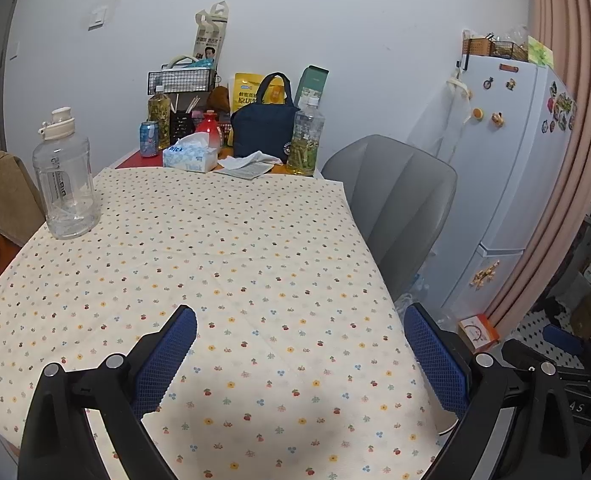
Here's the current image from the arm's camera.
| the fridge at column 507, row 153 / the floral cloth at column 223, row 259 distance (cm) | 112.5 |
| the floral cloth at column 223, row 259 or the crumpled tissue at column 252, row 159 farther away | crumpled tissue |
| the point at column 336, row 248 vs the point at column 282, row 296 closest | point at column 282, row 296 |
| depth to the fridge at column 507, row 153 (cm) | 76.9 |
